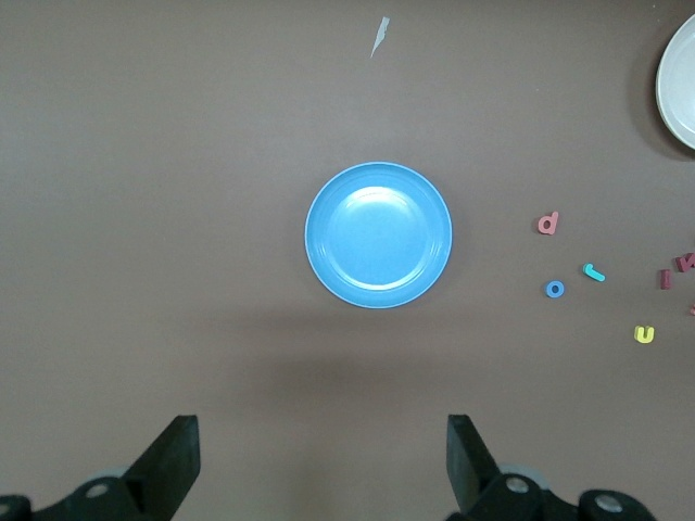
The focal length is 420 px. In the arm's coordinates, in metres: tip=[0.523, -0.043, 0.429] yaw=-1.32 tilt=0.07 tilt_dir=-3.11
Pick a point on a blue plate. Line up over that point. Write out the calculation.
Blue plate: at (378, 233)
Where the gripper would land: (348, 263)
Error right in the image ≈ 0.042 m
Error up in the image ≈ 0.040 m
Image right, in the arm's axes = (cos(yaw), sin(yaw)) = (cos(-1.32), sin(-1.32)) = (0.248, -0.969)
Image up, in the arm's axes = (-sin(yaw), cos(yaw)) = (0.969, 0.248)
Move = error right × image right + error up × image up = 0.042 × (0.248, -0.969) + 0.040 × (0.969, 0.248) = (0.049, -0.031) m
New position = tip + move = (0.523, -0.043) + (0.049, -0.031) = (0.572, -0.074) m
Length of the move = √(0.049² + (-0.031)²) = 0.058 m
Lined up already (within 0.02 m)? 0.058 ≥ 0.02, so no
